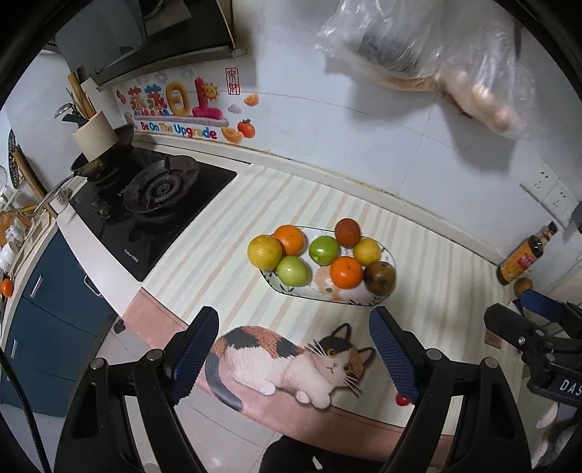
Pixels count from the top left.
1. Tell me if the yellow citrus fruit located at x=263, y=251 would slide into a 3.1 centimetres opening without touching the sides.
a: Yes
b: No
b
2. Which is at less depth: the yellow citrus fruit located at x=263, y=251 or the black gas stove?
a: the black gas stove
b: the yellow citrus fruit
b
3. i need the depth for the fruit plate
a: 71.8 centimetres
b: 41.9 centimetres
b
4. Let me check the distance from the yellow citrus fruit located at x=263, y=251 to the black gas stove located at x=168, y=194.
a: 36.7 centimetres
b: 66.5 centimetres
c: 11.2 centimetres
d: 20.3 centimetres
a
